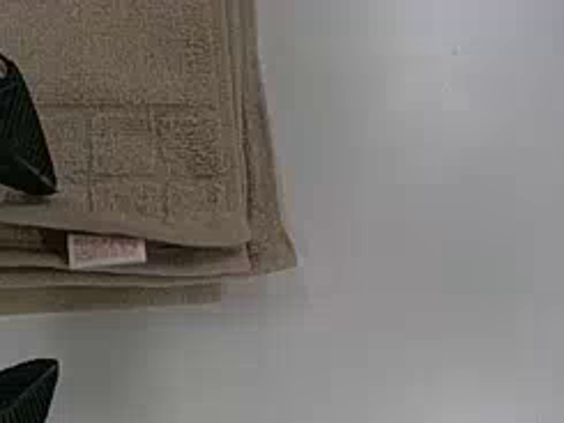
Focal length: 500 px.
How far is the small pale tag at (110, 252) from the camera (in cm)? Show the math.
Actual size ≈ 2.8 cm
Edge pixels: (70, 252), (146, 252)
Apparent size = 146 - 70 = 76 px
Distance = focal length × actual size / apparent size = 500 × 2.8 / 76 = 18.4 cm
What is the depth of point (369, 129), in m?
0.249
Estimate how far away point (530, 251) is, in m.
0.247
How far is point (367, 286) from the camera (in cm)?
23.0
